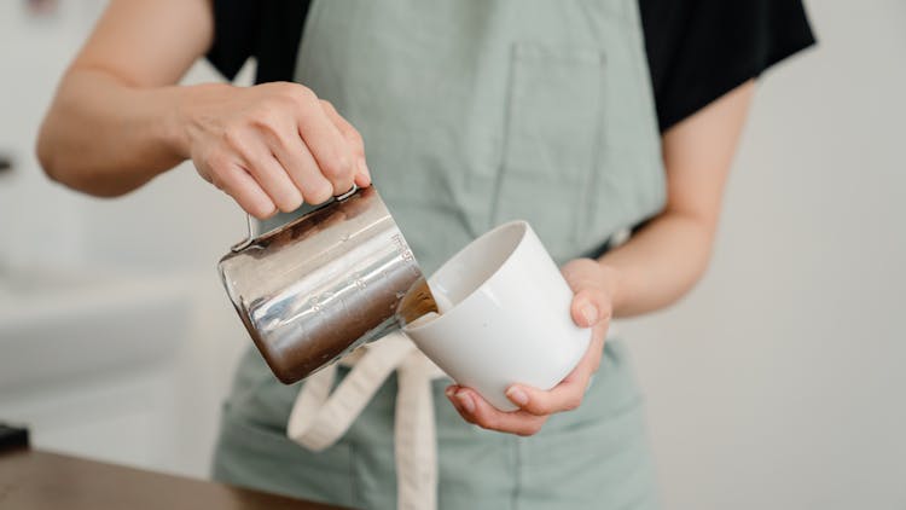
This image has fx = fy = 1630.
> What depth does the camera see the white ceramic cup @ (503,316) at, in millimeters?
It's 925 mm away.
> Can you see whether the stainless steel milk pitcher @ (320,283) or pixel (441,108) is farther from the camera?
That's pixel (441,108).
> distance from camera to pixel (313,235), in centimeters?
Roughly 91.3 cm from the viewpoint.
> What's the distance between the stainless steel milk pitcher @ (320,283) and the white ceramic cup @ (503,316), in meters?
Just about 0.105 m.
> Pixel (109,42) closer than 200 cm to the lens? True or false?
True.
